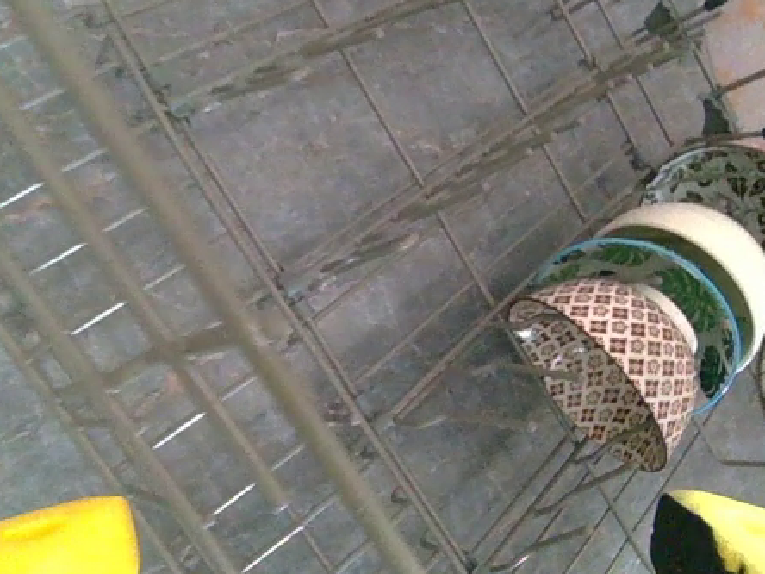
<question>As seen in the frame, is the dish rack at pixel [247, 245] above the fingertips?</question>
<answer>Yes.</answer>
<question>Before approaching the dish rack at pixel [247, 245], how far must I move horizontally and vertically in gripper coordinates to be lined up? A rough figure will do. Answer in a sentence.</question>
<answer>Move the gripper 3 inches to the left and 3 inches down.</answer>
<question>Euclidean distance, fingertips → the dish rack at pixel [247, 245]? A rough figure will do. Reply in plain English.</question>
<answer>Straight-line range from the fingertips to the dish rack at pixel [247, 245]: 11 inches.</answer>
